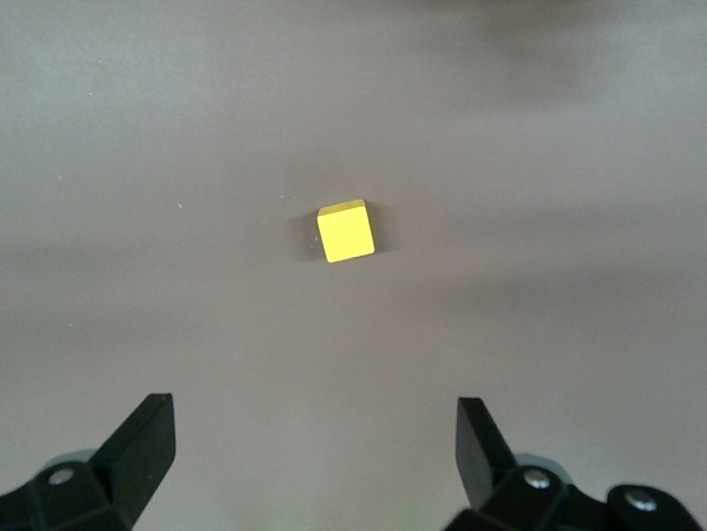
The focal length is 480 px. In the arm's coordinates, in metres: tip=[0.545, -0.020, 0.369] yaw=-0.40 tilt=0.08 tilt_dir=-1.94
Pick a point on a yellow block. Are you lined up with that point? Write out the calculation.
Yellow block: pixel (344, 224)
Going straight down, the gripper lands at: (336, 229)
Gap right in the picture ≈ 0.008 m
Gap up in the picture ≈ 0.004 m
Picture right, in the arm's axes = (cos(yaw), sin(yaw)) = (cos(-0.40), sin(-0.40)) = (0.921, -0.389)
Picture up, in the arm's axes = (-sin(yaw), cos(yaw)) = (0.389, 0.921)
Move = gap right × picture right + gap up × picture up = 0.008 × (0.921, -0.389) + 0.004 × (0.389, 0.921) = (0.009, 0.001) m
New position = tip + move = (0.545, -0.020) + (0.009, 0.001) = (0.554, -0.019) m
Length of the move = √(0.009² + 0.001²) = 0.009 m
Lined up (within 0.02 m)? 0.009 < 0.02, so yes
